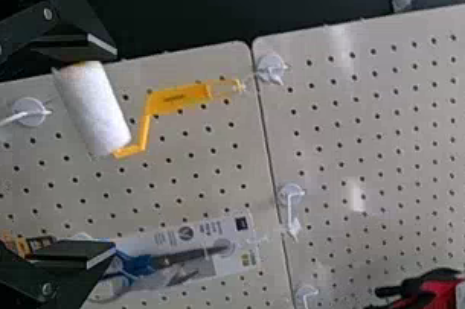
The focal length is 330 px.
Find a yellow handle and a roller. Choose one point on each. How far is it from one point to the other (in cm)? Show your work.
Yellow handle: at (171, 99), depth ≈ 31.8 cm
Roller: at (83, 87), depth ≈ 27.7 cm
Offset across the image ≈ 6.4 cm
Depth offset = 31.8 − 27.7 = 4.1 cm
Total distance = √(offset across the image² + depth offset²) = √(6.4² + 4.1²) = 7.6 cm
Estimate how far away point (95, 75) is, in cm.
28.2
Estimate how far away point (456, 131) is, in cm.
47.9
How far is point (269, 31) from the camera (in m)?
0.424
